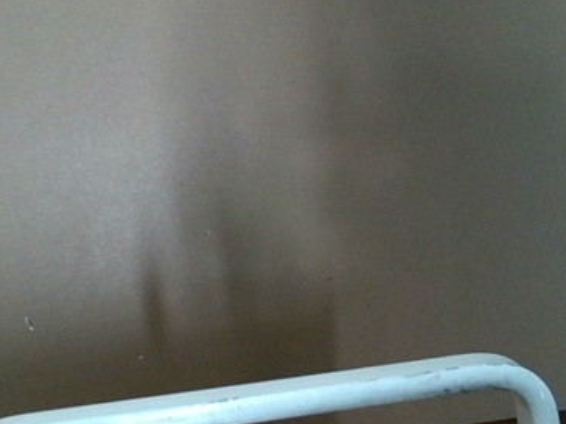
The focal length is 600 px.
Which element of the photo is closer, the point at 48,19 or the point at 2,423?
the point at 2,423

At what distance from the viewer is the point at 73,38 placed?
0.908 feet

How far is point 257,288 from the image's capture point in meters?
0.294

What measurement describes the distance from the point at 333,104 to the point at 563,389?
190 mm

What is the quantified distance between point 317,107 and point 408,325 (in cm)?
11.7

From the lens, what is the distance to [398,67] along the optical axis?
0.287m

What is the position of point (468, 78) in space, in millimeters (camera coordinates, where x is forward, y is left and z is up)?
(289, -89, 64)

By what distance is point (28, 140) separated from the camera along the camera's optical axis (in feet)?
0.920

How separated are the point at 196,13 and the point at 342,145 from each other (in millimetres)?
90

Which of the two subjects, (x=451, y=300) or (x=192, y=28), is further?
(x=451, y=300)

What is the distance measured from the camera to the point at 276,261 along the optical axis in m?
0.293

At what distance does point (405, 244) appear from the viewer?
0.971 feet

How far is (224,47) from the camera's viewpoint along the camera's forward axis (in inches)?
11.06

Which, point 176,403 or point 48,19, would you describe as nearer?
point 176,403

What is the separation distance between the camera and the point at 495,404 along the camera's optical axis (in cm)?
30.8

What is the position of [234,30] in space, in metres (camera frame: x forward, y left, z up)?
(0.280, 0.022, 0.083)

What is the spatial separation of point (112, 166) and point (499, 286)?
0.652 feet
